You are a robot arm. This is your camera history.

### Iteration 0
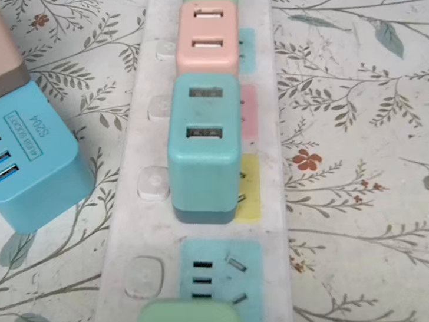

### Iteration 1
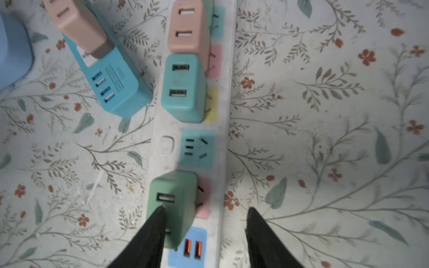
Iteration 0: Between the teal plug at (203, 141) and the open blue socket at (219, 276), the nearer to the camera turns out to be the teal plug.
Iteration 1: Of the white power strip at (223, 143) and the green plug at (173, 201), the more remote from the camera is the white power strip.
